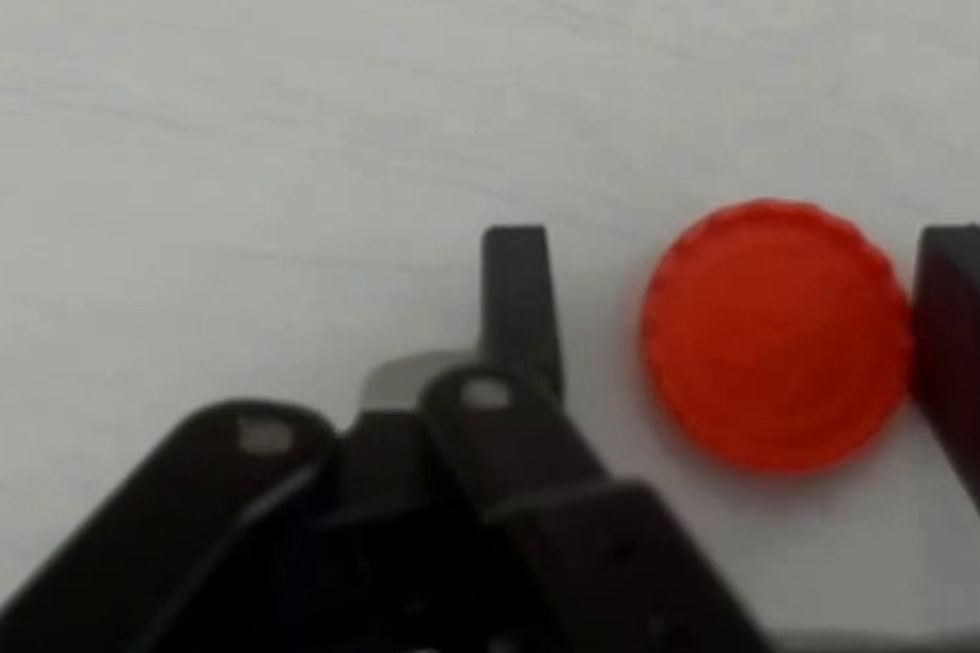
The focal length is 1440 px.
Is a small leftward camera yaw a good way to centre the orange disc?
Answer:
No
With 12 o'clock as straight ahead, which is closer to the direction of the orange disc for a viewer at the camera looking where it looks: 9 o'clock or 3 o'clock?
Answer:
3 o'clock
